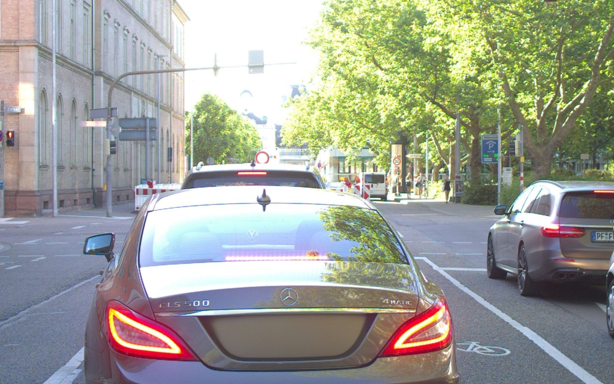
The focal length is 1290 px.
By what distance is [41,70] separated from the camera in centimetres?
4431

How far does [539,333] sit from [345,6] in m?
58.8

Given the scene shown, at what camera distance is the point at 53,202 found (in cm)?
4486

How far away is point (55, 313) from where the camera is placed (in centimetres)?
1429

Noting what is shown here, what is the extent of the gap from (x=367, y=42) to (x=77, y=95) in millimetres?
27103

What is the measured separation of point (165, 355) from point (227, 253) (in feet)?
3.18

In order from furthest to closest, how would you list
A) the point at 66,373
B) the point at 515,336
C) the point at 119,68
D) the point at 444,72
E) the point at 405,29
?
1. the point at 405,29
2. the point at 444,72
3. the point at 119,68
4. the point at 515,336
5. the point at 66,373

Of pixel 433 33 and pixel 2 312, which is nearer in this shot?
pixel 2 312

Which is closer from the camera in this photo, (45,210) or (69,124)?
(45,210)

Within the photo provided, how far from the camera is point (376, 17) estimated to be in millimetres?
70423

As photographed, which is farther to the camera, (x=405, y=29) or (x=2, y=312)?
(x=405, y=29)

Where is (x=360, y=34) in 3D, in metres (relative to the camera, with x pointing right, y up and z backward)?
(3.23, 9.49, -77.85)

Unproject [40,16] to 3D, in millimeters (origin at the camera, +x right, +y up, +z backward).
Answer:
(-9159, 6000, -44238)

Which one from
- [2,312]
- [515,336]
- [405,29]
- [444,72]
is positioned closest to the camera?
[515,336]

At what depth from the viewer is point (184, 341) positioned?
5.66 meters

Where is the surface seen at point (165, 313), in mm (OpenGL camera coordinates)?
(-631, -536, -5725)

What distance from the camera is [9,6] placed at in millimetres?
44467

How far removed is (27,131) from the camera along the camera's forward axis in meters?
44.3

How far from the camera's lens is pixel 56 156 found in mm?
46862

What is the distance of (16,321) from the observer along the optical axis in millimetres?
13869

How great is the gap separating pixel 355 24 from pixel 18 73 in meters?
29.0

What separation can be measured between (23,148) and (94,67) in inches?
387

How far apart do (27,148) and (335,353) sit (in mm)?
39876
